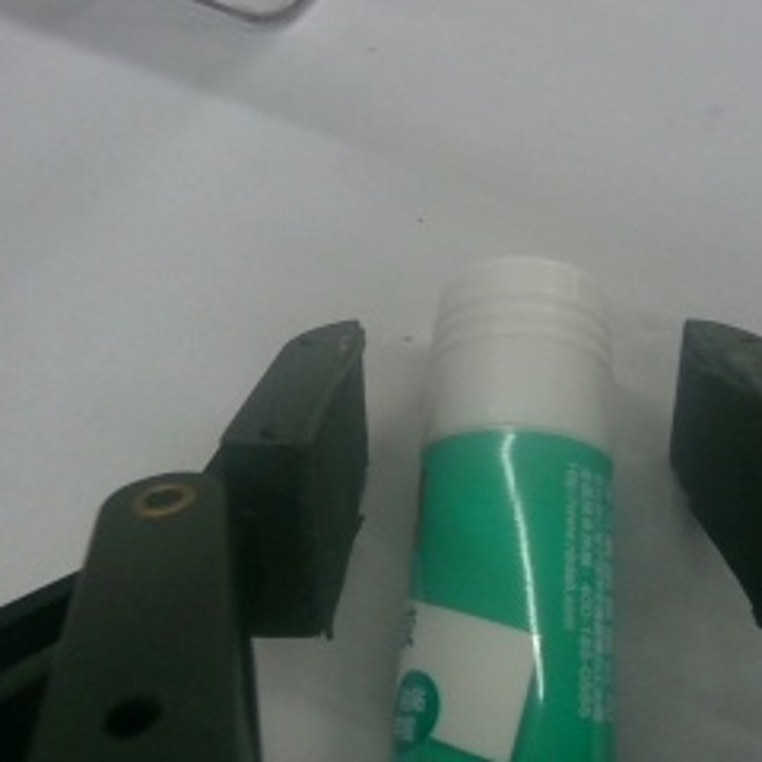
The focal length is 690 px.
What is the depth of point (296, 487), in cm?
6.8
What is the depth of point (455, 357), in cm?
9.0
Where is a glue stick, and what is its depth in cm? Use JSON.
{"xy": [515, 525], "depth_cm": 7.6}
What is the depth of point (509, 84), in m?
0.14
